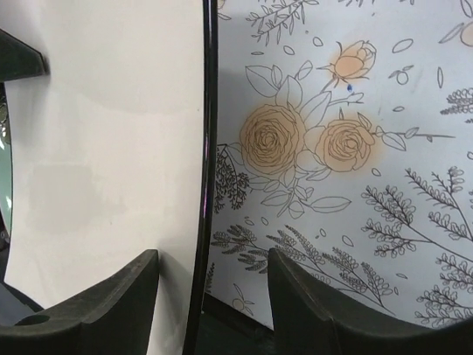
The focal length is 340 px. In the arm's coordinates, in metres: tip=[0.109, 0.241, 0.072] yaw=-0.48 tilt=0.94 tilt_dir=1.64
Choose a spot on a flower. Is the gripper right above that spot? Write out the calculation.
Flower: pixel (271, 135)
Going straight down, the gripper lands at: (213, 257)
Gap right in the image: about -0.003 m
Gap up in the image: about 0.057 m
Image right, in the arm's axes = (cos(yaw), sin(yaw)) = (cos(-0.48), sin(-0.48)) = (0.887, -0.462)
Image up, in the arm's axes = (-sin(yaw), cos(yaw)) = (0.462, 0.887)
Move = gap right * image right + gap up * image up = -0.003 * (0.887, -0.462) + 0.057 * (0.462, 0.887) = (0.024, 0.052) m
Goal = tip + move = (0.109, 0.241) + (0.024, 0.052) = (0.133, 0.293) m
Length of the move = sqrt(0.024^2 + 0.052^2) = 0.057 m
Lined up (within 0.02 m)? 0.057 >= 0.02, so no
